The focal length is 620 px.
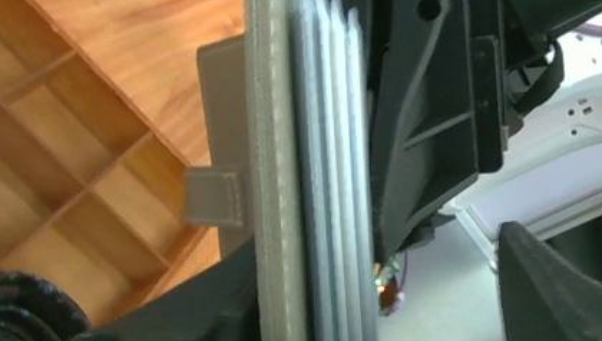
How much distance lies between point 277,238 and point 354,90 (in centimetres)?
2.5

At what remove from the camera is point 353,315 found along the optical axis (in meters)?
0.092

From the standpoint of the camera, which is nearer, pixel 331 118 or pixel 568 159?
pixel 331 118

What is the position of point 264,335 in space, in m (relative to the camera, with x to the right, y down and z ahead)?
(-0.005, 0.023, 0.089)

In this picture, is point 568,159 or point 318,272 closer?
point 318,272

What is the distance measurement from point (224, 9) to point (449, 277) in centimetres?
46.5

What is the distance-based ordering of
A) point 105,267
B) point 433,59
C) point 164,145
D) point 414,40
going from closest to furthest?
point 414,40, point 433,59, point 105,267, point 164,145

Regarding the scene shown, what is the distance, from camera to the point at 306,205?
92 mm

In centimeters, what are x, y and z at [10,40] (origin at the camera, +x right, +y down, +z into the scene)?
(-22.4, -10.3, 52.8)

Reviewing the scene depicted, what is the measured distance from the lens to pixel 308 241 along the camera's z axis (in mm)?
91

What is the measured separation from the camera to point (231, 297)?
3.68 inches

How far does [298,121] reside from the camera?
92 millimetres

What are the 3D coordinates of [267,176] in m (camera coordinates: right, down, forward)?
(-0.004, 0.001, 0.090)

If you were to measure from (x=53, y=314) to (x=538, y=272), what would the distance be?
1.187 feet

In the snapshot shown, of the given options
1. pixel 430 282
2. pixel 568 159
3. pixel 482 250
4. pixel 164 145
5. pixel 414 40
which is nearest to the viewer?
pixel 414 40

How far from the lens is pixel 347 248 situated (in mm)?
92

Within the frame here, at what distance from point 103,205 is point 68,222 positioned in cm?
2.9

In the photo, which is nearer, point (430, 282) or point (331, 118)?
point (331, 118)

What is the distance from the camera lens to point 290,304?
3.44 inches

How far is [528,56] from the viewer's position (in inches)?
11.83

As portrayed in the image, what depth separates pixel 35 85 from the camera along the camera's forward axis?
1.694 feet

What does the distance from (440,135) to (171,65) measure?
1.594 feet

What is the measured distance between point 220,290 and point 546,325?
0.049 metres
